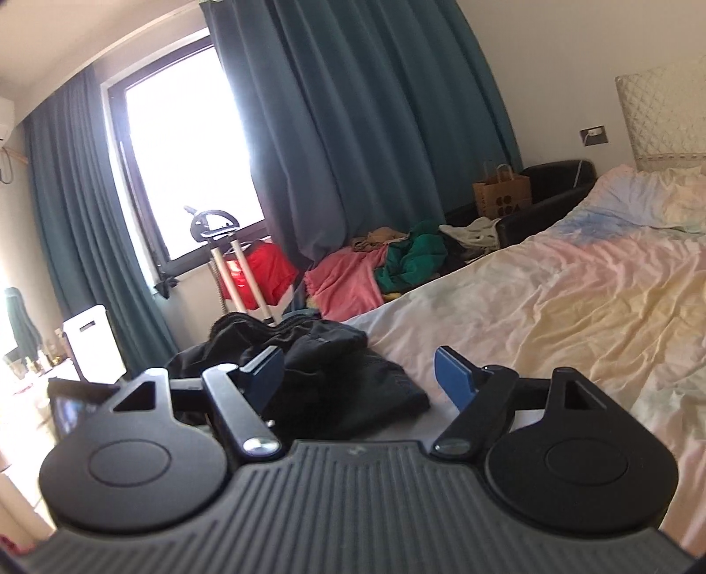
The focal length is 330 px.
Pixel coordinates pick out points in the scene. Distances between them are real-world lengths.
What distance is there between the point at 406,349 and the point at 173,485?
56.5cm

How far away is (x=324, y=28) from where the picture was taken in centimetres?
150.7

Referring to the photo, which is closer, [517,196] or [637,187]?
[637,187]

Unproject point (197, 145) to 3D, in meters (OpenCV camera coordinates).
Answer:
(-0.978, -0.789, 1.686)

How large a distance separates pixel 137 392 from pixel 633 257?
31.44 inches

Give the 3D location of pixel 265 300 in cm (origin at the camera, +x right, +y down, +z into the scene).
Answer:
(-43.8, 10.6, 146.0)

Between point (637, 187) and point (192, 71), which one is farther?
point (192, 71)

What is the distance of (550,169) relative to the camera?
4.852 ft

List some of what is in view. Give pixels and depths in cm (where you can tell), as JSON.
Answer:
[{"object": "quilted headboard", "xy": [662, 119]}, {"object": "bed sheet", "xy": [573, 309], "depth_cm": 49.1}]

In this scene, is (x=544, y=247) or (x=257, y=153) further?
(x=257, y=153)

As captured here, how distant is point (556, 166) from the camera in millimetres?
1441

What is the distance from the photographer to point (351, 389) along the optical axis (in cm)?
47.1

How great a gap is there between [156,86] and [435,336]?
224.9cm

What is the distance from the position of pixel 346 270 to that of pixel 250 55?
4.431 feet

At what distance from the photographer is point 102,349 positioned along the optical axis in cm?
117.3

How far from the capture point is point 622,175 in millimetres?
728

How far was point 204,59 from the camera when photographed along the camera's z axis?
1594mm

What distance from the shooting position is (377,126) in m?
1.645
